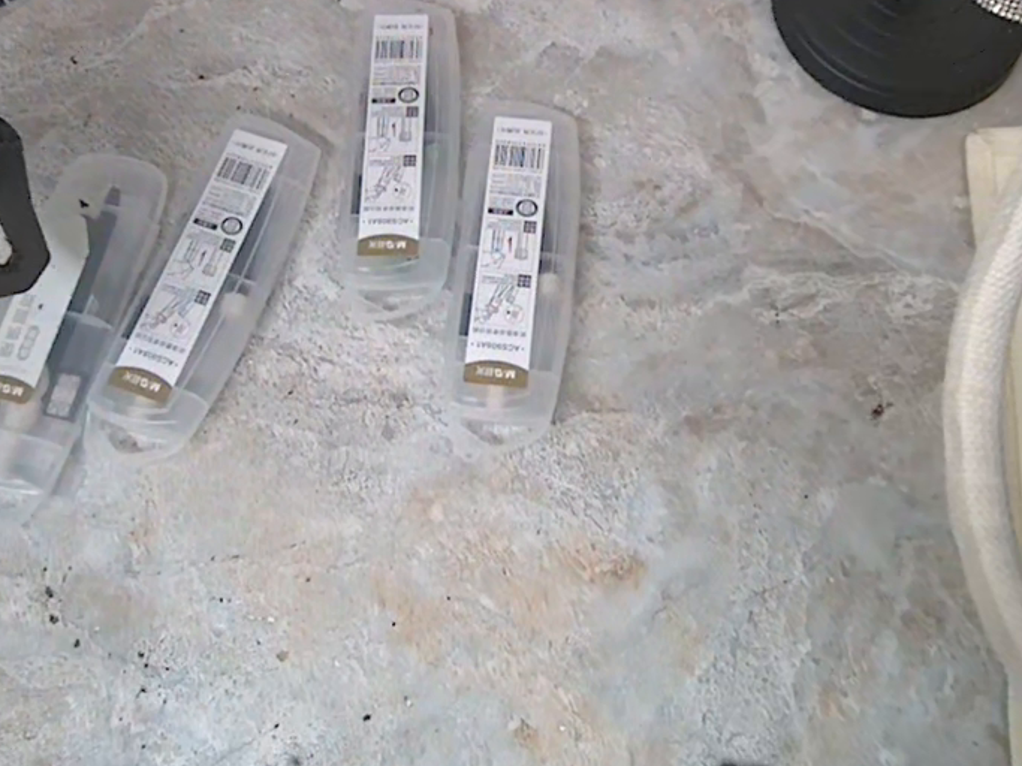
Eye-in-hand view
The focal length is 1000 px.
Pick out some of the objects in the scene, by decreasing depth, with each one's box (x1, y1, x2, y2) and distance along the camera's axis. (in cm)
- clear plastic case: [85, 115, 323, 458], 40.8 cm
- clear plastic case: [340, 1, 461, 317], 40.7 cm
- clear plastic case: [446, 100, 581, 446], 38.7 cm

